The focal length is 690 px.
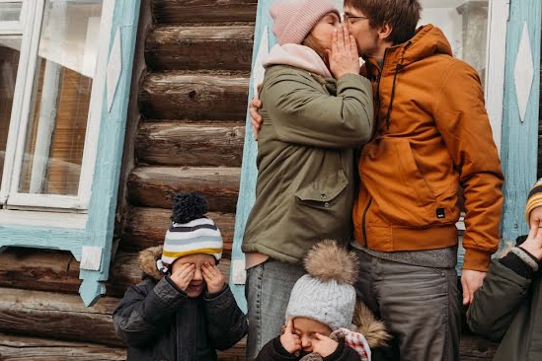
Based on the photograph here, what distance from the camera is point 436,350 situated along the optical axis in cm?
247

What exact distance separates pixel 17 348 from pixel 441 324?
270 centimetres

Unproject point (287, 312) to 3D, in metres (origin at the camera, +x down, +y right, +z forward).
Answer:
(0.45, 0.06, 2.37)

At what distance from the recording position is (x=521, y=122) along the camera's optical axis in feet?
10.2

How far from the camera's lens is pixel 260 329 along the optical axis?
2.63 metres

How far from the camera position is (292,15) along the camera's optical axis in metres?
2.78

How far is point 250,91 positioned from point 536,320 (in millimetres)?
1984

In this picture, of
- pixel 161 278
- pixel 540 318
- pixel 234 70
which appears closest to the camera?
pixel 540 318

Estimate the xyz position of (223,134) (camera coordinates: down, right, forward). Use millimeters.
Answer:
(-252, -257, 3812)

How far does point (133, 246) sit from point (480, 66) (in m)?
2.13

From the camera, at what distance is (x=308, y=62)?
2666mm

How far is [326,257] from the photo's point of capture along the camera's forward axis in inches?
93.9

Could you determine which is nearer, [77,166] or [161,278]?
[161,278]

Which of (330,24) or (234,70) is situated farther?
(234,70)

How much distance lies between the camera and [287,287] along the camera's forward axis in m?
2.62

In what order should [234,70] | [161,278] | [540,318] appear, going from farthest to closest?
[234,70], [161,278], [540,318]

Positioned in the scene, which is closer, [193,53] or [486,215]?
[486,215]

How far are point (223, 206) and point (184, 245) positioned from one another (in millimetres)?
1153

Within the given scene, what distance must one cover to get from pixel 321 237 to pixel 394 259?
0.29 meters

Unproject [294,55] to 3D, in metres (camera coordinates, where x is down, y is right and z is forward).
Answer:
(-0.49, 0.09, 2.68)

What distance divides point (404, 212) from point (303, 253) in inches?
16.0

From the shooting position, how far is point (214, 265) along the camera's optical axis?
270cm

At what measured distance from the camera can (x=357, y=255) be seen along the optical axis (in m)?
2.64
